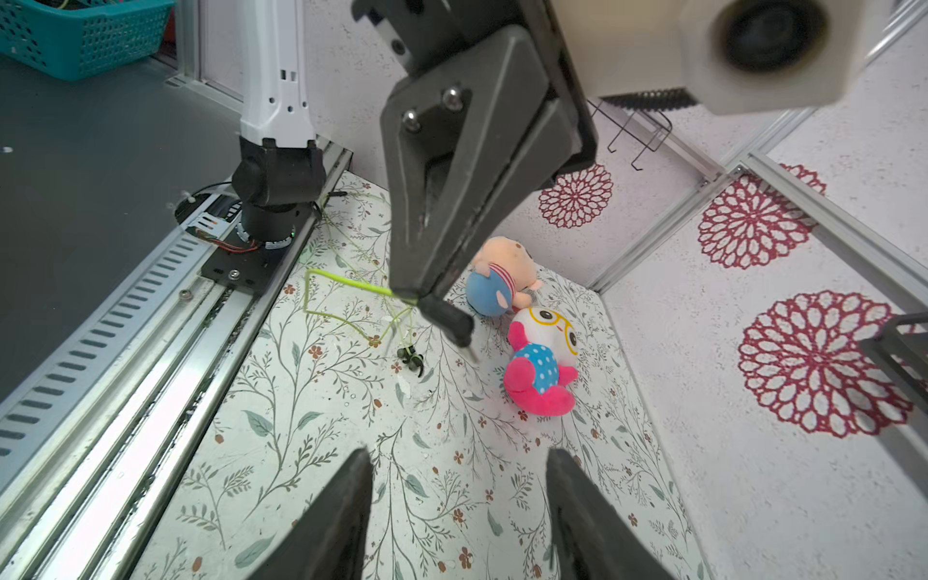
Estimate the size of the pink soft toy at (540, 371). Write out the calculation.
True span ≈ 16.8 cm
Opposite edges: (536, 414), (547, 308)
Span in pixels = √((547 - 536)² + (414 - 308)²) = 107 px
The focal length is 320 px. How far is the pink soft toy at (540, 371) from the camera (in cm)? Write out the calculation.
Distance from the camera = focal length · true span / span in pixels = 320 · 16.8 / 107 = 50.2 cm
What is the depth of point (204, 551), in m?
0.258
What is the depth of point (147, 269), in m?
0.364
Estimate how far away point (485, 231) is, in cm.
11.1
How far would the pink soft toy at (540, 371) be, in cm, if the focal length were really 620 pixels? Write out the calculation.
Distance from the camera = focal length · true span / span in pixels = 620 · 16.8 / 107 = 97.3 cm
